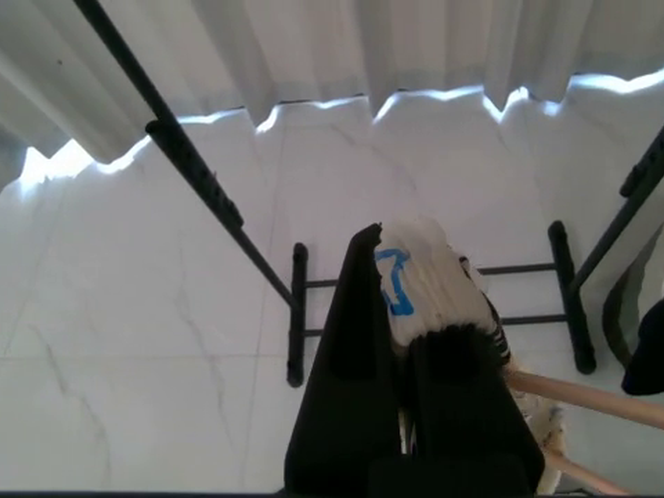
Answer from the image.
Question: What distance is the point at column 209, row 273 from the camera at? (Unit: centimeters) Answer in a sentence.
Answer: From where the picture was taken, the point at column 209, row 273 is about 133 cm away.

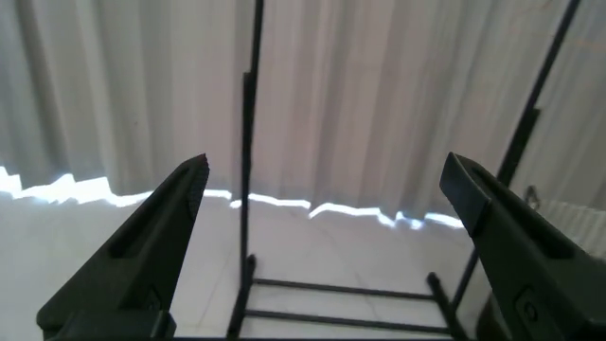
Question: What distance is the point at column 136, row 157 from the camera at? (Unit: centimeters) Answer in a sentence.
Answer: From where the picture was taken, the point at column 136, row 157 is about 150 cm away.

